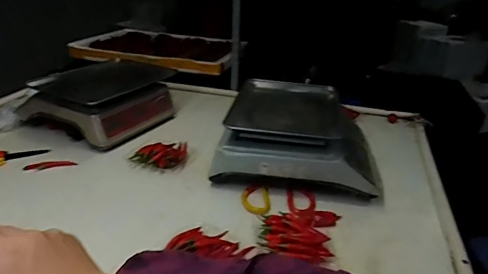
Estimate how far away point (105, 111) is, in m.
1.033
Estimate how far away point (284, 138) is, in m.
0.883
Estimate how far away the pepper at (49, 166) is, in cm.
89.1
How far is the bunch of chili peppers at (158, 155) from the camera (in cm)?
93.1
